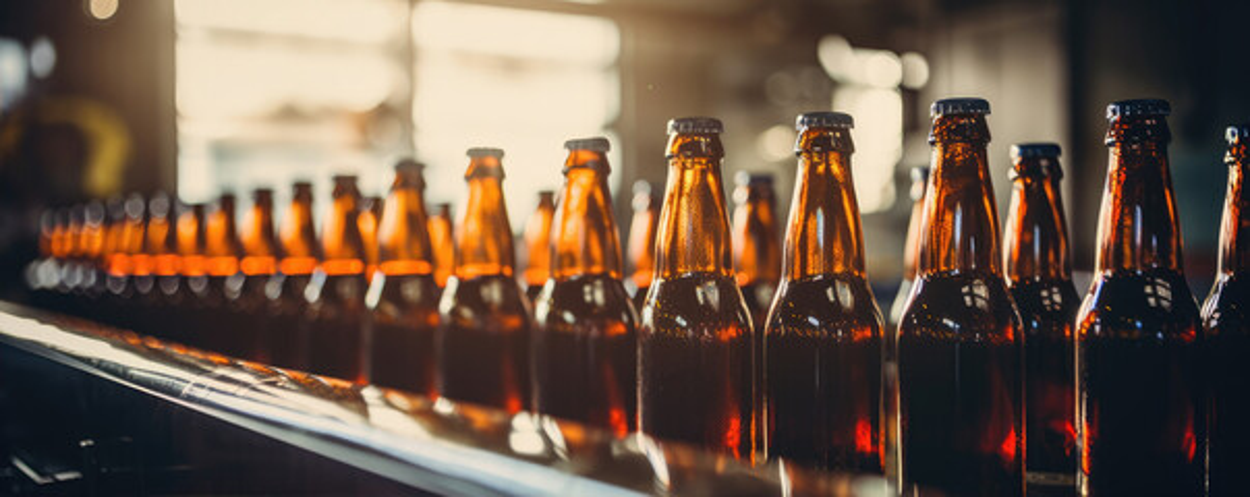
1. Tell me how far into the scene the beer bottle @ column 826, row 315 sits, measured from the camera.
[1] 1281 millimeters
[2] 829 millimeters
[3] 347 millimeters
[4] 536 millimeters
[2] 829 millimeters
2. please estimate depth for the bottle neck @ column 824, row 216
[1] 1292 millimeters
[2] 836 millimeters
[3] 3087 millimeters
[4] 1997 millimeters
[2] 836 millimeters
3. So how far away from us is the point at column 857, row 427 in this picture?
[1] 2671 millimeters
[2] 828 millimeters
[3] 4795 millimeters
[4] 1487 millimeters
[2] 828 millimeters
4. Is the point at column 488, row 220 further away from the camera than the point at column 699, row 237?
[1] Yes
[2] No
[1] Yes
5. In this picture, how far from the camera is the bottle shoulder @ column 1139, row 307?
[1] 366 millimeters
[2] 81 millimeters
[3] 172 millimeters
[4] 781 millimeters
[4] 781 millimeters
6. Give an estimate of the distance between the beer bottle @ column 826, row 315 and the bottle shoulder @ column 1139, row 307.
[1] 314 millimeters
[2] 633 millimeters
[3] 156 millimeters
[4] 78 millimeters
[3] 156 millimeters
